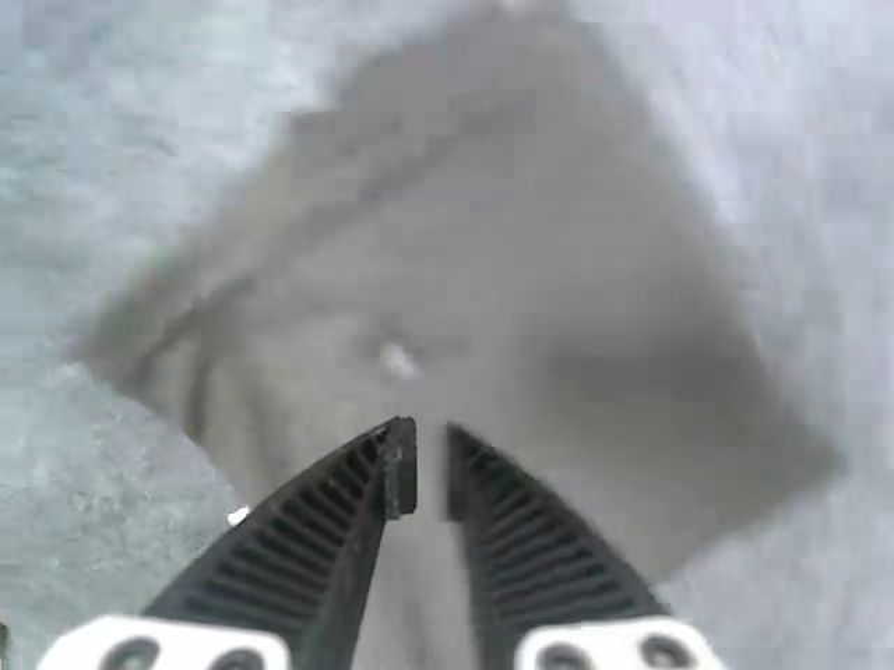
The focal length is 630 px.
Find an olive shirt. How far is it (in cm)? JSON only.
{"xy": [531, 279], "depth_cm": 19.1}
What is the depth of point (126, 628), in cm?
7.1
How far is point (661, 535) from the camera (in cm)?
21.2
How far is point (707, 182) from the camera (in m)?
0.186
